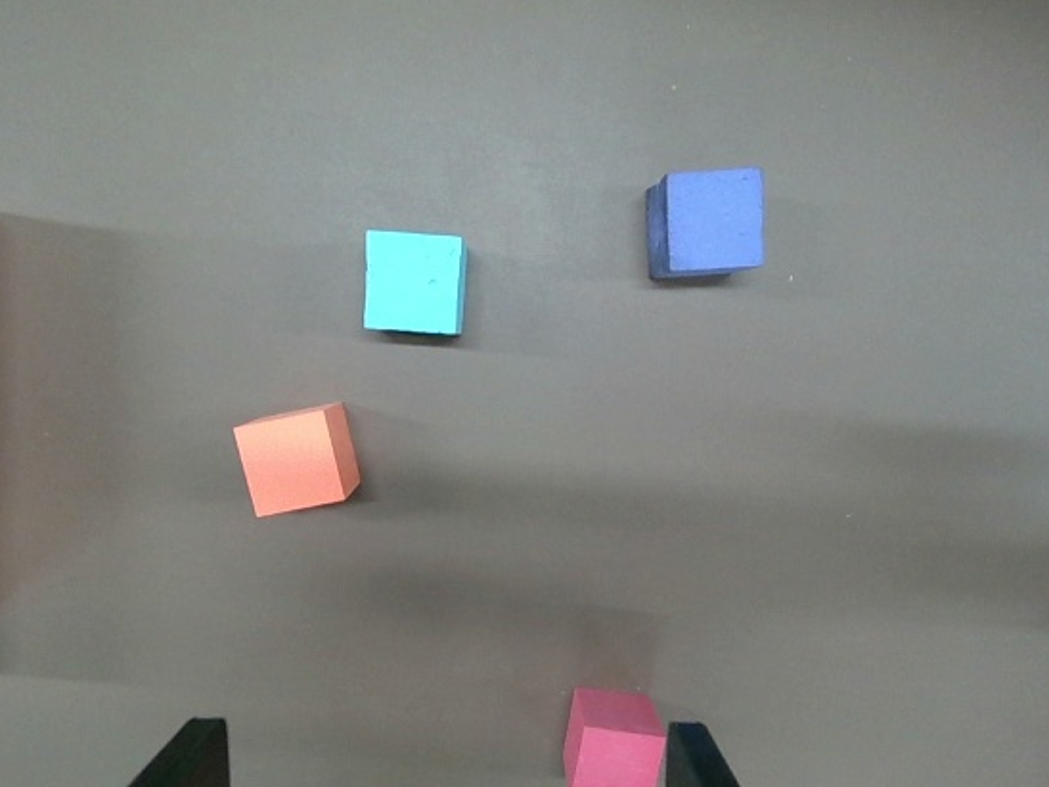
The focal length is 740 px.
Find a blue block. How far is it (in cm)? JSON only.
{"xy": [412, 269], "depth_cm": 45.2}
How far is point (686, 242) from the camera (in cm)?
45.2
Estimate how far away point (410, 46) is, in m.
0.484
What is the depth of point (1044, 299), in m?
0.521
